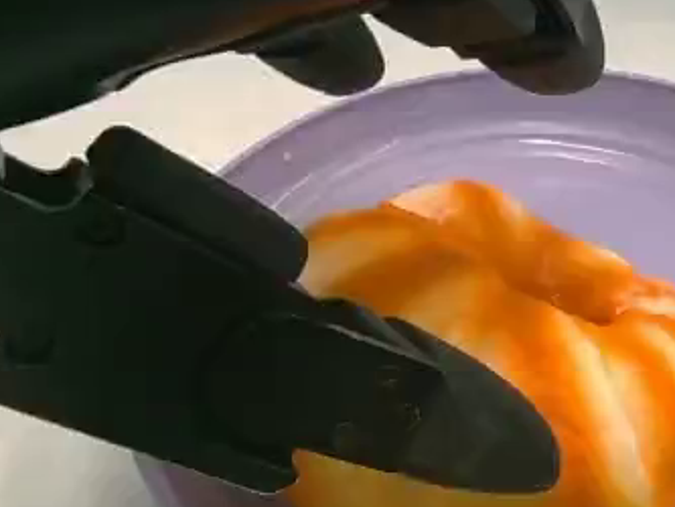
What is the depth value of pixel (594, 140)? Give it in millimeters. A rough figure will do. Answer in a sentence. Pixel (594, 140) sits 262 mm from the camera.
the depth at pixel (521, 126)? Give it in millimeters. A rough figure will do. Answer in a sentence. Measured from the camera, pixel (521, 126) is 271 mm away.
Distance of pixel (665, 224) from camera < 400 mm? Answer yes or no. yes
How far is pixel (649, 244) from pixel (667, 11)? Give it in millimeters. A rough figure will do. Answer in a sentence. The distance separating pixel (649, 244) and pixel (667, 11) is roughly 171 mm.
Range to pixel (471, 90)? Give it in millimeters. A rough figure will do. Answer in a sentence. The scene depth at pixel (471, 90) is 274 mm.
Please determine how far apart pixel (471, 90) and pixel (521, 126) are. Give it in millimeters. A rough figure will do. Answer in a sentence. The estimated distance from pixel (521, 126) to pixel (471, 90) is 22 mm.
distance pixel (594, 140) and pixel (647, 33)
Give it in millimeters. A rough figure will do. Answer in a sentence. Between pixel (594, 140) and pixel (647, 33), the distance is 100 mm.
